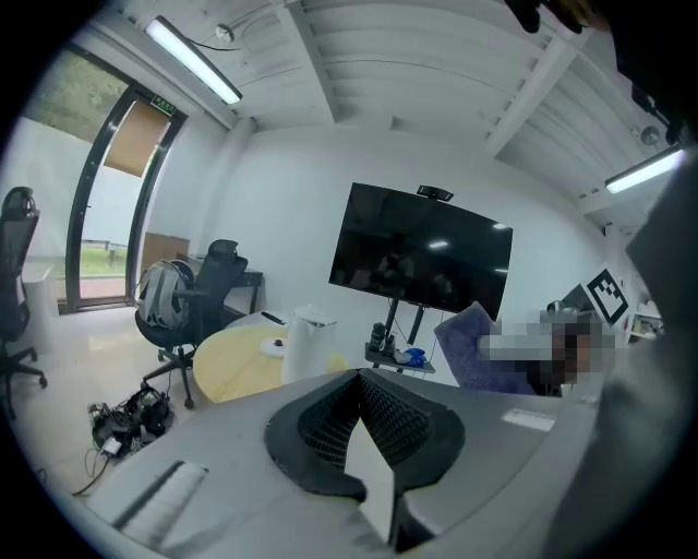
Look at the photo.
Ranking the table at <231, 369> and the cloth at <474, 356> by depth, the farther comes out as the table.
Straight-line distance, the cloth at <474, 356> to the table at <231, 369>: sixty-one centimetres.
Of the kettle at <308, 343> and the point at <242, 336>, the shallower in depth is the kettle at <308, 343>.
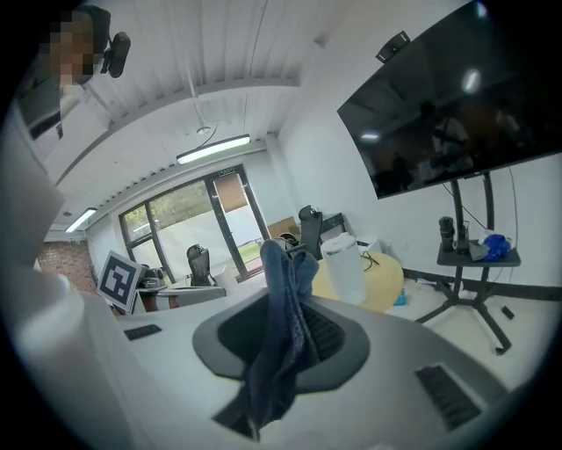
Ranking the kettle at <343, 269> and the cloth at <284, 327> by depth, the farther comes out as the kettle.
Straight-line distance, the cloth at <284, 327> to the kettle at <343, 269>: forty centimetres.
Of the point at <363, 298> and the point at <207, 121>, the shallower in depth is the point at <363, 298>.
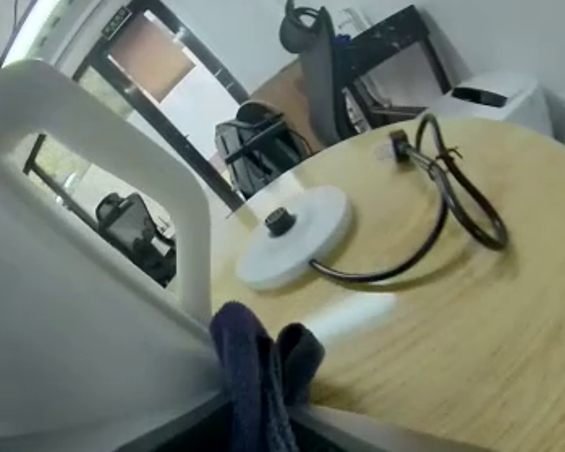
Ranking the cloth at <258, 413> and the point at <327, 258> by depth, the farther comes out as the point at <327, 258>.
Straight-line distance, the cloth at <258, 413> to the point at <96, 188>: three hundred fifty-nine centimetres.
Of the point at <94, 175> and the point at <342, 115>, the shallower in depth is the point at <342, 115>.
